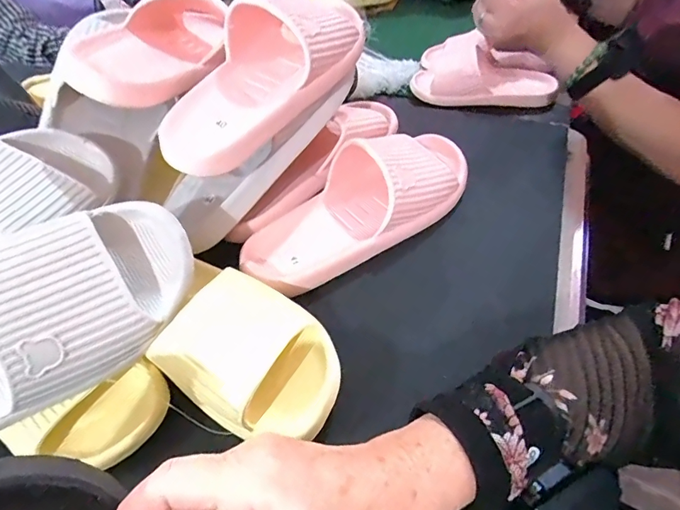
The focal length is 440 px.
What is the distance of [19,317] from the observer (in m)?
0.260

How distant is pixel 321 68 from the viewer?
411 millimetres

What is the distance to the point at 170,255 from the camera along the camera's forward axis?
0.329 metres

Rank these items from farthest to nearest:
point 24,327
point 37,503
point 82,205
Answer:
point 82,205
point 24,327
point 37,503

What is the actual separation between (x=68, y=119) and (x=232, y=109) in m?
0.169

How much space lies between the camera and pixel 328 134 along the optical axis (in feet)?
1.504

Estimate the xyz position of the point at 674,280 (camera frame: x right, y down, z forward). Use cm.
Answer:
(66.5, 5.1, 88.4)

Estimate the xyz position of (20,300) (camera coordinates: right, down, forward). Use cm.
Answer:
(-18.8, 2.7, 26.2)

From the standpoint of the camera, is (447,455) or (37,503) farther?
(447,455)

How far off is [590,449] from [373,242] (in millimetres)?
229

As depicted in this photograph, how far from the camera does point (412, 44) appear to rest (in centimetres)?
118.1

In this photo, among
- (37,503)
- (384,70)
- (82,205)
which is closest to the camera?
(37,503)

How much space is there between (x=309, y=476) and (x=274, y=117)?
0.307 m

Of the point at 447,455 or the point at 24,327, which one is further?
the point at 24,327

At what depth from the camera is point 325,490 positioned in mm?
187

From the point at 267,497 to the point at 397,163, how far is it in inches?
12.29

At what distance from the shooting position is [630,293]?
36.80 inches

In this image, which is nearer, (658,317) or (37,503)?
(37,503)

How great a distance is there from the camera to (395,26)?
1170 millimetres

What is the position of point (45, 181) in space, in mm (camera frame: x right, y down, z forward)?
(-233, -59, 352)

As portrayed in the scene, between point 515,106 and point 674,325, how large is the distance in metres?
0.586

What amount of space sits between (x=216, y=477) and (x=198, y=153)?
0.271 meters

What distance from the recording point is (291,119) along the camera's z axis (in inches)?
16.40
